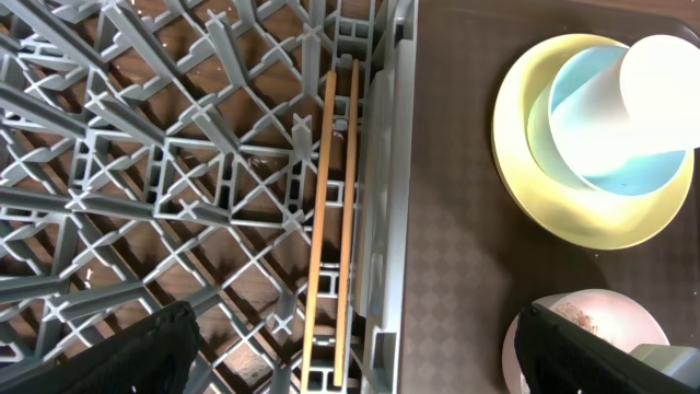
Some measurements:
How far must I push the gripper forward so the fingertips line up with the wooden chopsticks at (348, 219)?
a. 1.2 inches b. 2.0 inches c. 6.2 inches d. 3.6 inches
c.
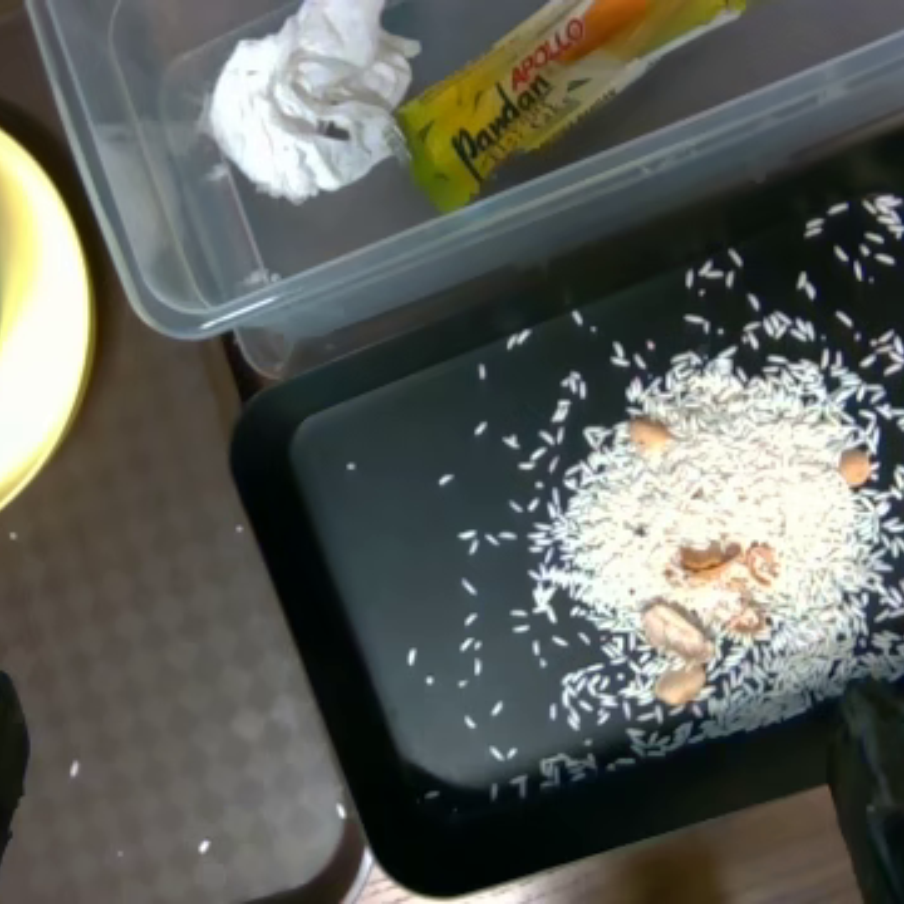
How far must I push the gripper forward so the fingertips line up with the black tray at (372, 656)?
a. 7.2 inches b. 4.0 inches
a.
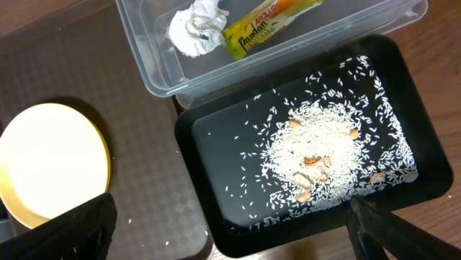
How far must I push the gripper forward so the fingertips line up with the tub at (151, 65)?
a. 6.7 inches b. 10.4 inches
a.
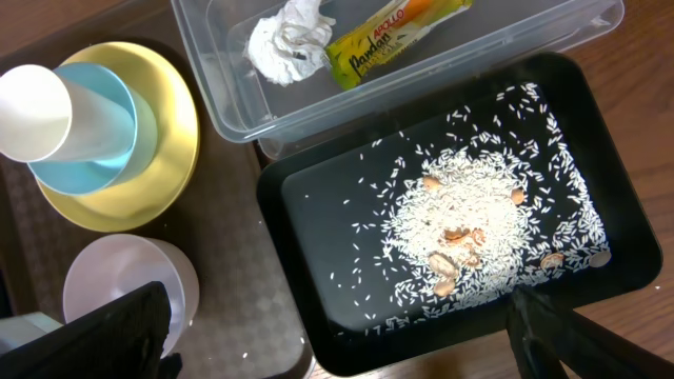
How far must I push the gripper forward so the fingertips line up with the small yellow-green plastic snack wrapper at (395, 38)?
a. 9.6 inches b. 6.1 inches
a.
